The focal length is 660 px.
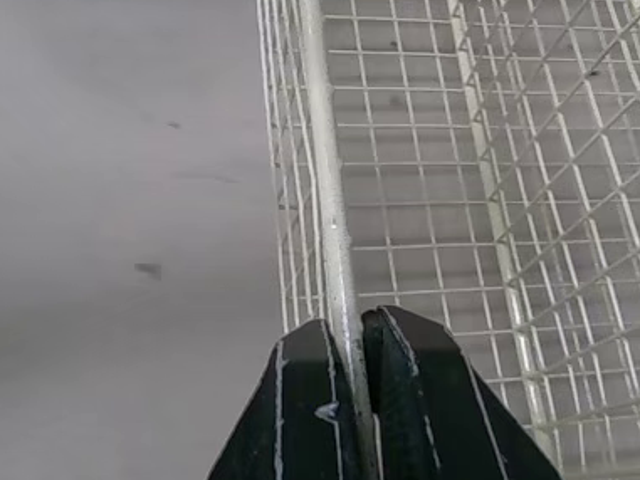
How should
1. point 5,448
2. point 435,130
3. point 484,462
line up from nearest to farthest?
point 484,462
point 5,448
point 435,130

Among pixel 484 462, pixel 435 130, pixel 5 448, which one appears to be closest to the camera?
pixel 484 462

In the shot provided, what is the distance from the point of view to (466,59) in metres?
0.251

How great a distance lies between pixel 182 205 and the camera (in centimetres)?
20.1

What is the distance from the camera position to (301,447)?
66mm

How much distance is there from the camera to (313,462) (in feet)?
0.212

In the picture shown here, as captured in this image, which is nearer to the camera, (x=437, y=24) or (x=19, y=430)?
(x=19, y=430)

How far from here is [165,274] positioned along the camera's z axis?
192 mm

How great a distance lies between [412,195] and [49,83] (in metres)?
0.125

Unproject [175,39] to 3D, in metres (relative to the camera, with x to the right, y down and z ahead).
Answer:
(-0.049, -0.067, 0.222)

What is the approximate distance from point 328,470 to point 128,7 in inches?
7.92

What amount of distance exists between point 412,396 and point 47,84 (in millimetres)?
181

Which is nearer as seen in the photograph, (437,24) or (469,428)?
(469,428)

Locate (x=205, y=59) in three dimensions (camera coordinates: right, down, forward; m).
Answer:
(-0.039, -0.060, 0.221)

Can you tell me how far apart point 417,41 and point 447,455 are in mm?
211

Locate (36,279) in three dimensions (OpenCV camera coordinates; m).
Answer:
(-0.082, 0.012, 0.186)

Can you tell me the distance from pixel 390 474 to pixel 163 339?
0.125 meters

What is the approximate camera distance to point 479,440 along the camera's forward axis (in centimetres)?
6.6

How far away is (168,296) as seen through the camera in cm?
19.0

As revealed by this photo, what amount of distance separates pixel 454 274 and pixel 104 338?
0.113 meters

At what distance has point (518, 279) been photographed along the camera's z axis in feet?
0.718

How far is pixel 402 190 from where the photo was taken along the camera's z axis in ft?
0.746

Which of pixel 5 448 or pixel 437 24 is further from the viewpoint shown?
pixel 437 24
